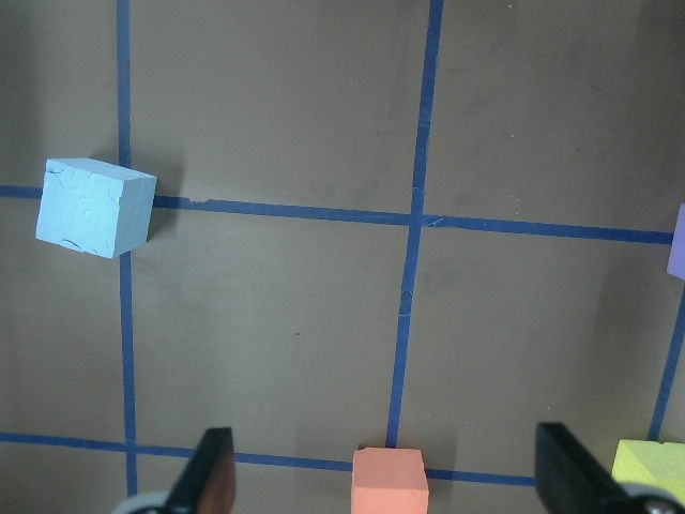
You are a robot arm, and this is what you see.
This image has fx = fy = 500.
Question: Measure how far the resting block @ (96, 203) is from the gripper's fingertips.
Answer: 11.6 inches

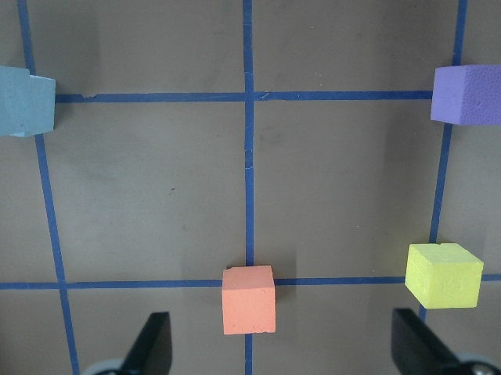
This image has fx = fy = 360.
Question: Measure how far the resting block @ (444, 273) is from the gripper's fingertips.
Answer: 13.1 inches

